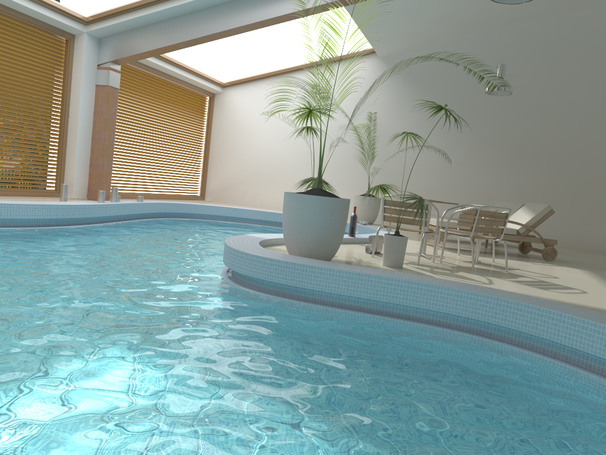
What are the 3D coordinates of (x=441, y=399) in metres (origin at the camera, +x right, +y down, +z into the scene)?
(0.69, 0.86, 2.62)

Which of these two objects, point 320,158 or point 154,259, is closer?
point 320,158

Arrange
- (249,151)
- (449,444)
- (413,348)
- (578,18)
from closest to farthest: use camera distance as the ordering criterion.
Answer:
(449,444)
(413,348)
(578,18)
(249,151)

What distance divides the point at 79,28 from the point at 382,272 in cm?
792

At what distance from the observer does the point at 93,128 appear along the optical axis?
33.0 feet

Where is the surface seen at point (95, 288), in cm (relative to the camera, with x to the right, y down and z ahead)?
(-164, 48, 414)

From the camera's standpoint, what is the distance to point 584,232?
11850 mm

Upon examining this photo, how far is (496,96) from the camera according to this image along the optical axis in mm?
12337

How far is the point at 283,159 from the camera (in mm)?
14123

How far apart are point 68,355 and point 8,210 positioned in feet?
16.5

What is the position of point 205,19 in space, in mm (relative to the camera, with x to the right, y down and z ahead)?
(-1705, -3642, 9190)

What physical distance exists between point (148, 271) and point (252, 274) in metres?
1.14

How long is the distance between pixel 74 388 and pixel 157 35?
27.9 feet

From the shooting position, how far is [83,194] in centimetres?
1007

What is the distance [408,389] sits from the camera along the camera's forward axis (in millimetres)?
2707

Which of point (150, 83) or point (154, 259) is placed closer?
point (154, 259)

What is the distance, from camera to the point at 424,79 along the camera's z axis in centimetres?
1286

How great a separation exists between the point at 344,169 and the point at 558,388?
10.9 metres

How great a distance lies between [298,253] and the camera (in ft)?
16.5

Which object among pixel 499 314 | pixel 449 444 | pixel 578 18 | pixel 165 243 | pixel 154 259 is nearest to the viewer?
pixel 449 444

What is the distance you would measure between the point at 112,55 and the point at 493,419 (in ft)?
31.4

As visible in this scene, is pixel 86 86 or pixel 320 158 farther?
pixel 86 86

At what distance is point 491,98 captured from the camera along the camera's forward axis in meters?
12.4
